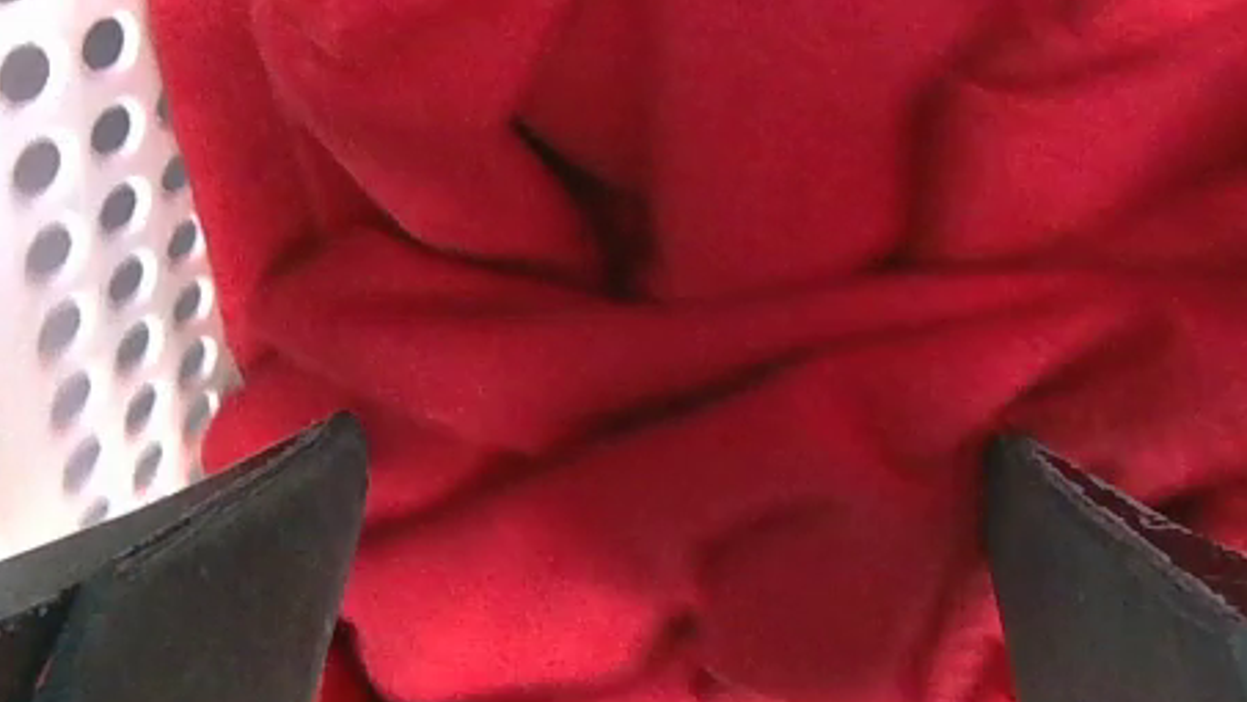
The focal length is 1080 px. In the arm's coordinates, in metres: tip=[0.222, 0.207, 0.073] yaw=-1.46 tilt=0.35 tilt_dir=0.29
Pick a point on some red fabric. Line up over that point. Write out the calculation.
Red fabric: pixel (733, 83)
Spot straight below the gripper: (671, 454)
Error right in the image ≈ 0.007 m
Error up in the image ≈ 0.050 m
Image right, in the arm's axes = (cos(yaw), sin(yaw)) = (cos(-1.46), sin(-1.46)) = (0.111, -0.994)
Image up, in the arm's axes = (-sin(yaw), cos(yaw)) = (0.994, 0.111)
Move = error right × image right + error up × image up = 0.007 × (0.111, -0.994) + 0.050 × (0.994, 0.111) = (0.050, -0.001) m
Target = tip + move = (0.222, 0.207) + (0.050, -0.001) = (0.272, 0.206) m
Distance to move = √(0.050² + (-0.001)²) = 0.050 m
Lined up before moving (within 0.02 m)? 0.050 ≥ 0.02, so no
